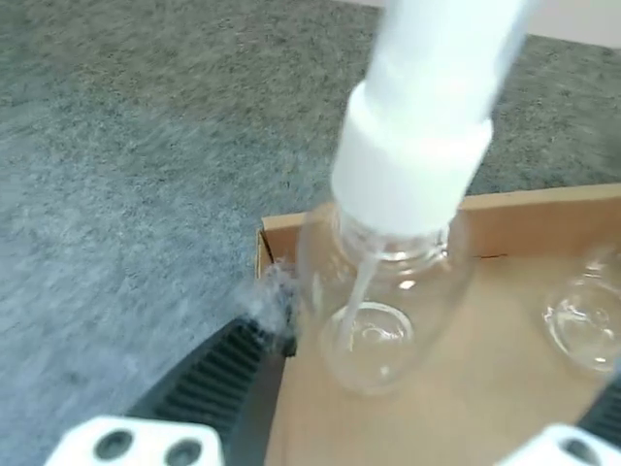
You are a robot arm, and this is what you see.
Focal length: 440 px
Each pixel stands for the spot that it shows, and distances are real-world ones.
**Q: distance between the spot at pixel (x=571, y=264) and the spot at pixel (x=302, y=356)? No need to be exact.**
Roughly 0.11 metres

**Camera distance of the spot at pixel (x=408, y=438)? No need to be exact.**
Roughly 0.16 metres

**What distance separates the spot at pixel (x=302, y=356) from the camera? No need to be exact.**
Roughly 0.17 metres

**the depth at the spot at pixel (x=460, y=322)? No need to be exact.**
Roughly 0.17 metres

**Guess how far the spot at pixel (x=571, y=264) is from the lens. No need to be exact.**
Roughly 0.18 metres

